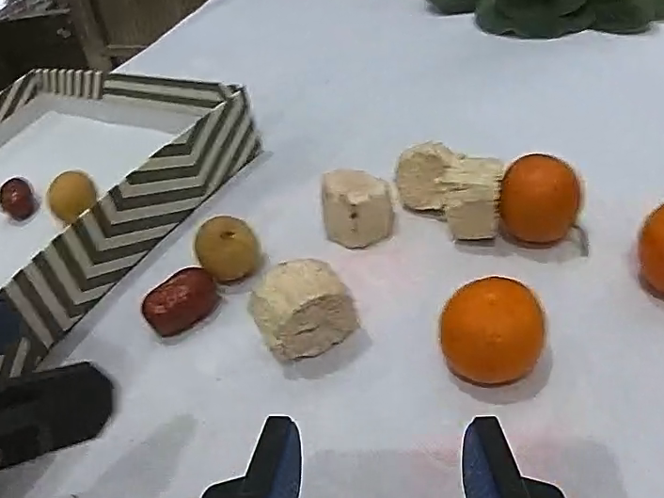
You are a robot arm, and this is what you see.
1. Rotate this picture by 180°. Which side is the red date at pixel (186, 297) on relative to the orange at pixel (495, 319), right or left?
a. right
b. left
a
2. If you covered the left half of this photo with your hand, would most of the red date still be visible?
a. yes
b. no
b
